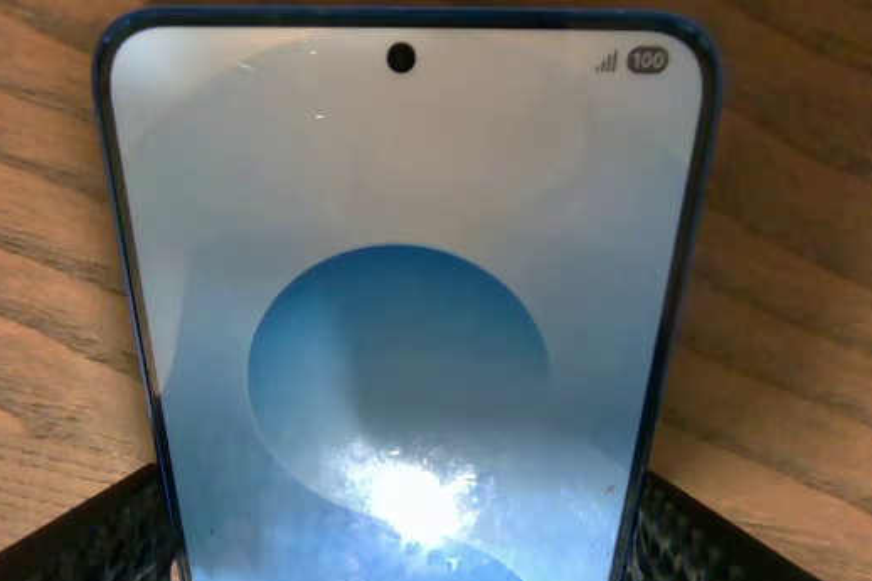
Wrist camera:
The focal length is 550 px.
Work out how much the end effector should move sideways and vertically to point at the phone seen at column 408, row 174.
2 millimetres to the right and 57 millimetres up
